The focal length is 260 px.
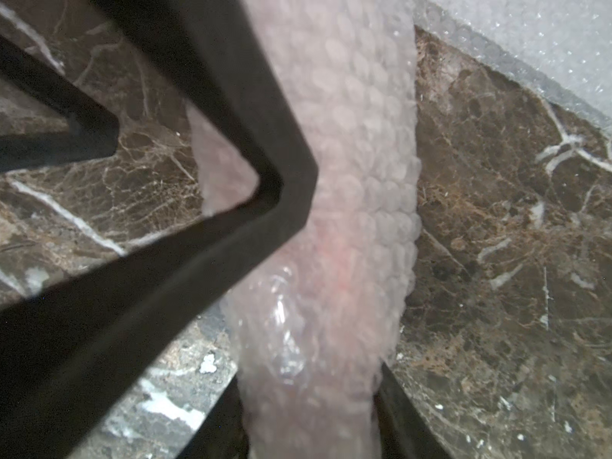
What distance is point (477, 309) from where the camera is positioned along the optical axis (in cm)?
14.6

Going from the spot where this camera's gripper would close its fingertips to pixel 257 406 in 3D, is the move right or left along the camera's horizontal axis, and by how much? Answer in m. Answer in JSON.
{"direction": "left", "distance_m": 0.017}

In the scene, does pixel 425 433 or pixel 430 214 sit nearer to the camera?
pixel 425 433

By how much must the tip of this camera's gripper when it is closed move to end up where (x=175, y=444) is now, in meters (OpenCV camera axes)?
(-0.070, 0.053, 0.040)

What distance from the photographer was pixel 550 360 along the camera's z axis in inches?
5.79

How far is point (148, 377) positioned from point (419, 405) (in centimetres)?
14.6

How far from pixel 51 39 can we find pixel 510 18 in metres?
0.263

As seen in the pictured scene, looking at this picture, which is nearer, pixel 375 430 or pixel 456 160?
pixel 375 430

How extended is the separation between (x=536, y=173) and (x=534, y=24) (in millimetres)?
85

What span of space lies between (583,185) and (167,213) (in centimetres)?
24.6

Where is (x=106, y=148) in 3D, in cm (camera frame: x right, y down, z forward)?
(-8.4, -3.2, 11.1)

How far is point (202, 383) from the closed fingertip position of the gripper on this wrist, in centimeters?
7.5

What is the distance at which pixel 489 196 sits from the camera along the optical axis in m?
0.150

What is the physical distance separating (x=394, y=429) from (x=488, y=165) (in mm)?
147

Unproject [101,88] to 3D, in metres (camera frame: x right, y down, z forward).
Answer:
(-0.110, -0.071, 0.142)

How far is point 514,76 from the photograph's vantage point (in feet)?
0.495

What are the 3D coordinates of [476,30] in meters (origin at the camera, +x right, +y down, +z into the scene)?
(0.103, -0.112, 0.151)

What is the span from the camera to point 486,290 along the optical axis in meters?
0.147

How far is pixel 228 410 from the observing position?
0.071 m

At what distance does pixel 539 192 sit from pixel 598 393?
116 millimetres

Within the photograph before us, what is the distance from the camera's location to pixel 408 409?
0.228 ft

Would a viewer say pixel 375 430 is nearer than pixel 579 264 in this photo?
Yes

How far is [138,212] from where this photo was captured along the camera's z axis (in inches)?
5.48

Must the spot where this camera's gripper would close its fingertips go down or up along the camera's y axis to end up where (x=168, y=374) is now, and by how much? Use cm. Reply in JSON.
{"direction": "down", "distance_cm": 2.0}

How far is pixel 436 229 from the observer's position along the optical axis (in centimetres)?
14.7
